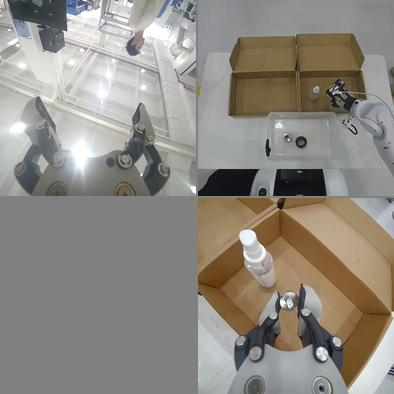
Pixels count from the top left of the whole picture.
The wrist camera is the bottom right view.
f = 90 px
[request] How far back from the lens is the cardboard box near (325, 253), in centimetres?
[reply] Looks like 17.9 centimetres.
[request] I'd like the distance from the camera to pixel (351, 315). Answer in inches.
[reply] It's 9.1 inches away.
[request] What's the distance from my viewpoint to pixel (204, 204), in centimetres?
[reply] The camera is 20.1 centimetres from pixel (204, 204).
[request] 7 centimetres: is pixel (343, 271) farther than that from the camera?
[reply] Yes
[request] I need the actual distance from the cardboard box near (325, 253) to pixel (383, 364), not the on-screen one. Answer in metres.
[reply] About 0.344 metres apart.
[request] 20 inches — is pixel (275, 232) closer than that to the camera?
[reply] Yes
